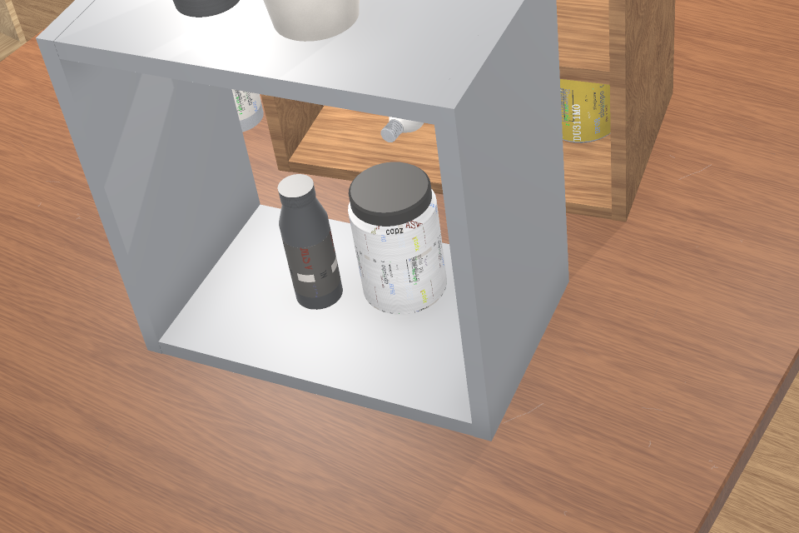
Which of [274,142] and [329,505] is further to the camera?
[274,142]

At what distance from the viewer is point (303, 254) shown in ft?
3.741

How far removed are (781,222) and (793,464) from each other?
788 millimetres

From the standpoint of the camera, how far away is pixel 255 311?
46.94 inches

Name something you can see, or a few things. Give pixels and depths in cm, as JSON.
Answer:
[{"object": "bottle", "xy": [308, 244], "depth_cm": 113.3}]

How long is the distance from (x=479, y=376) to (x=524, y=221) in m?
0.123

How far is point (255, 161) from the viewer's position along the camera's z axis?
137.4cm

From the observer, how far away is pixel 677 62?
1.413m

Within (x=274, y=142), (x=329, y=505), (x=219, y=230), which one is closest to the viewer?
(x=329, y=505)

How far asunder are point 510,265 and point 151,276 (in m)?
0.319

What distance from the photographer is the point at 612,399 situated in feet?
3.581

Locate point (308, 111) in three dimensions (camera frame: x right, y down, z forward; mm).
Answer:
(-93, -158, 1373)

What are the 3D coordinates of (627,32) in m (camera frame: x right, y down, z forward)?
(0.187, -0.192, 1.110)

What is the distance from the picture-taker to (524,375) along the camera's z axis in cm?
112.1

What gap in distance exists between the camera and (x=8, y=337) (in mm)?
1228

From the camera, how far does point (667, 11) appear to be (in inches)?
50.13

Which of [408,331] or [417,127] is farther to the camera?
[417,127]

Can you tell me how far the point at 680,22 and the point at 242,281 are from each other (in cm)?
57.9
